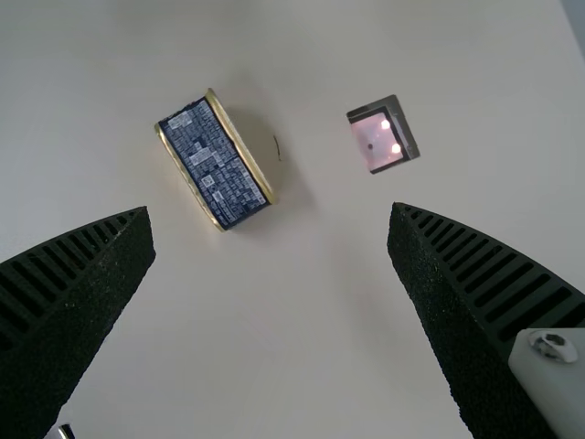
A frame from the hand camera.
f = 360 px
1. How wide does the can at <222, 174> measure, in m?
Close to 0.049 m.
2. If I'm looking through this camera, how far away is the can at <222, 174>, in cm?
Depth: 25.9 cm.
